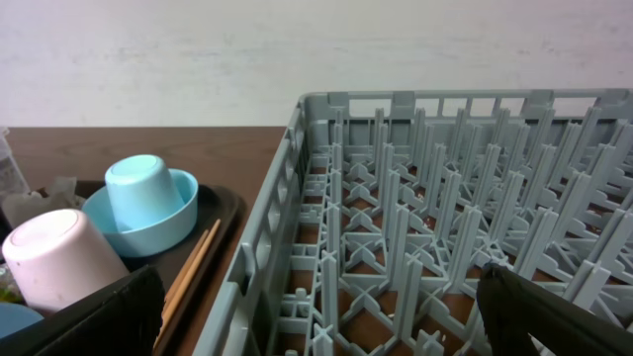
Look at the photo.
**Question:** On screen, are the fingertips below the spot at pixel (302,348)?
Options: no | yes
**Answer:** no

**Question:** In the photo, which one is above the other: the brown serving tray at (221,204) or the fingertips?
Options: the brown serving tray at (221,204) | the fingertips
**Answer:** the brown serving tray at (221,204)

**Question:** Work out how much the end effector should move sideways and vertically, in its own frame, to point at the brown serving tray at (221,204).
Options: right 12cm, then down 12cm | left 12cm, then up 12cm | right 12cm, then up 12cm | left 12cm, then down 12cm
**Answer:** left 12cm, then down 12cm

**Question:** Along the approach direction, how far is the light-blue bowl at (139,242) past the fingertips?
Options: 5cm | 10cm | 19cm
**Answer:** 19cm

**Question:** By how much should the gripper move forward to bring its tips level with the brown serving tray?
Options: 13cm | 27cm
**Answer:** 27cm

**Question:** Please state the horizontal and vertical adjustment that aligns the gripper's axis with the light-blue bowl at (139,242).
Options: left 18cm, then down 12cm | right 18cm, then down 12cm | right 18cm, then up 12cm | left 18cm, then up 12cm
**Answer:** left 18cm, then down 12cm

